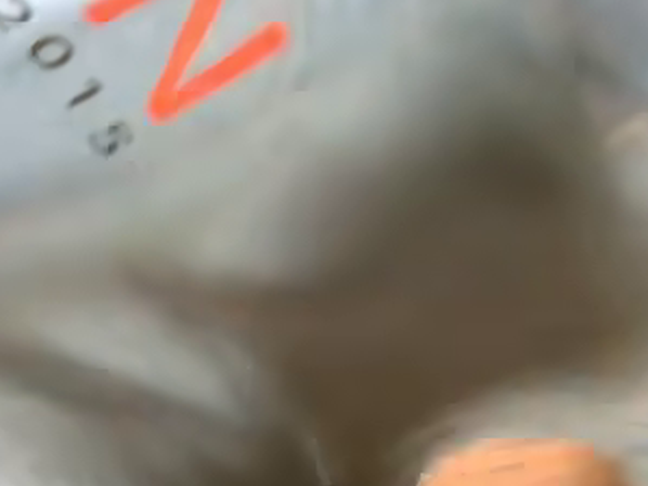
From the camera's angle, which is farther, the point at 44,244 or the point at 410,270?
the point at 44,244

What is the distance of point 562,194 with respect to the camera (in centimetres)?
22.4

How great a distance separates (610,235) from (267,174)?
11.6 centimetres

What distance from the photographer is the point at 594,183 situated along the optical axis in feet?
0.724

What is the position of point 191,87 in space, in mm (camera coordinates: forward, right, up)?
(235, -42, 50)

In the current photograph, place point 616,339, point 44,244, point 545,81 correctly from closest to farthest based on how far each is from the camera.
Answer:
1. point 545,81
2. point 616,339
3. point 44,244

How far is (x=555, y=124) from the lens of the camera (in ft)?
0.710

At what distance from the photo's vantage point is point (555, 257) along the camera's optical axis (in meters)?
0.231

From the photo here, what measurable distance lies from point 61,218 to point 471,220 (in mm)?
147

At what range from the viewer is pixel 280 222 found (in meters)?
0.246

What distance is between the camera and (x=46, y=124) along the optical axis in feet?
0.818

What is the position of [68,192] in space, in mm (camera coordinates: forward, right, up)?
(258, -90, 18)

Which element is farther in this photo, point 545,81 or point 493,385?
point 493,385

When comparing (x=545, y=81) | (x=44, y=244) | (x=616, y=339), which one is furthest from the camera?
(x=44, y=244)

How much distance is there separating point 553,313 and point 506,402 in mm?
39

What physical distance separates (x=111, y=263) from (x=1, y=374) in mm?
69

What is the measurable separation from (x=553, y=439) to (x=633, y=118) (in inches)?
4.76

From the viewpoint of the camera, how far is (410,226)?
0.237m

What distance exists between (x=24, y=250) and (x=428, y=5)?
6.71 inches

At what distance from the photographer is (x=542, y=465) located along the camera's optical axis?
0.851 feet

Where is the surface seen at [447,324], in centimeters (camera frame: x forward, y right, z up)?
(24.3, 4.4, -2.9)

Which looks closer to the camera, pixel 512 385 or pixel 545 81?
pixel 545 81

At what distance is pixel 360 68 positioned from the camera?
0.222 m
